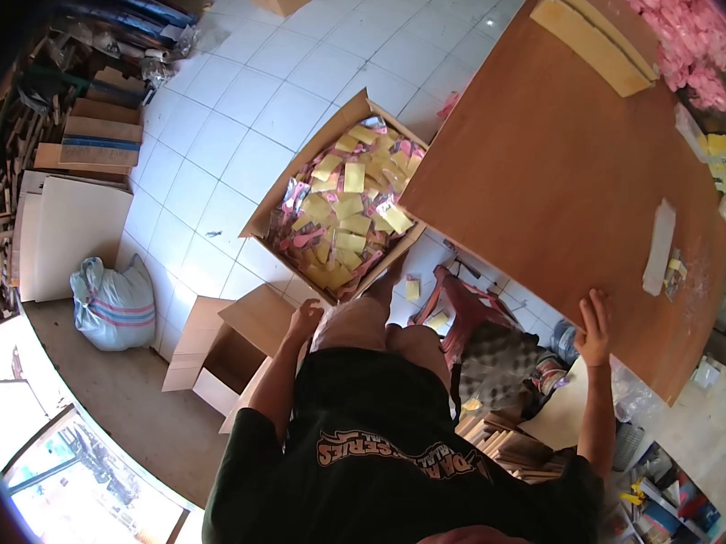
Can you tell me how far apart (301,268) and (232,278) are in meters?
0.711

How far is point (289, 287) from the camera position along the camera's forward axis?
142.9 cm

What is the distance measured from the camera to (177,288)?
1.520 meters

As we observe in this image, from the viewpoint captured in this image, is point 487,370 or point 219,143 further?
point 219,143

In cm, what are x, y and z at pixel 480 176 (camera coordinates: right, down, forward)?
(16.8, -14.1, 36.7)

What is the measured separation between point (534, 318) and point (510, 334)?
87.1cm

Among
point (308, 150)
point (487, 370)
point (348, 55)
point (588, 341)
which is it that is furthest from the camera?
point (348, 55)

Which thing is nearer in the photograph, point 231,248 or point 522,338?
point 522,338

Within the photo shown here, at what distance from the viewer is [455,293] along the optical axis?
0.988 metres

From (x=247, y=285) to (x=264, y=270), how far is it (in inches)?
5.08

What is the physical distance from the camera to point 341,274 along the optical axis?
98.1 centimetres

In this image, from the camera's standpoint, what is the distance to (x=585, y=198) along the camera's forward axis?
36.5 cm

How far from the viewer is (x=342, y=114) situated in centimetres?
79.5

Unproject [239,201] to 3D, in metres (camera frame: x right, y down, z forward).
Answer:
(-0.670, -0.380, 1.380)

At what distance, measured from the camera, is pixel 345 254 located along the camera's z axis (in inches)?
38.20

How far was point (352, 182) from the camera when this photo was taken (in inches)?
34.19

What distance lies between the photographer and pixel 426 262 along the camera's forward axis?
1.295 m

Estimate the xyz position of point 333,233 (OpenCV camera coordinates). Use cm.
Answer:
(-9.9, -13.1, 94.6)

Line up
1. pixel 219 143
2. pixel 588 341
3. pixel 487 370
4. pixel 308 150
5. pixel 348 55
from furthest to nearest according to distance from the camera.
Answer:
1. pixel 219 143
2. pixel 348 55
3. pixel 308 150
4. pixel 487 370
5. pixel 588 341

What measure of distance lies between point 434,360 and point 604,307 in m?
0.414

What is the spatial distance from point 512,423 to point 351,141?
1.514 metres

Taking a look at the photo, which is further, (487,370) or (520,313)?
(520,313)

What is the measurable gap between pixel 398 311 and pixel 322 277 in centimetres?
56.0
